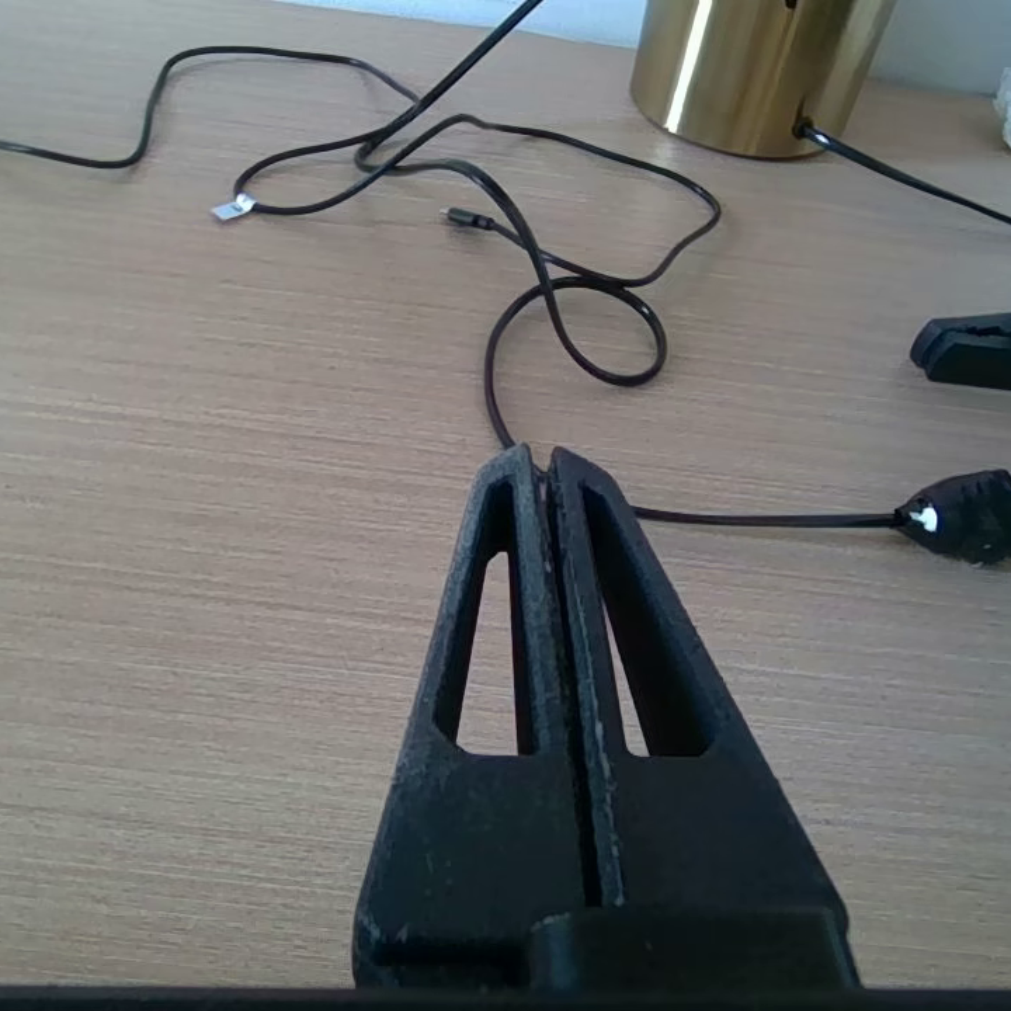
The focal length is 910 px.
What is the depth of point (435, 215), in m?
0.412
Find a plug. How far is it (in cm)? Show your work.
Position in the image: (970, 517)
Edges: (961, 475), (989, 563)
Apparent span = sqrt((989 - 961)^2 + (563 - 475)^2) = 92 px
Real span ≈ 3.1 cm
Distance = focal length * real span / apparent span = 910 * 3.1 / 92 = 30.7 cm
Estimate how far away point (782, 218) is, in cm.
43.5
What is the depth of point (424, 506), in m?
0.305
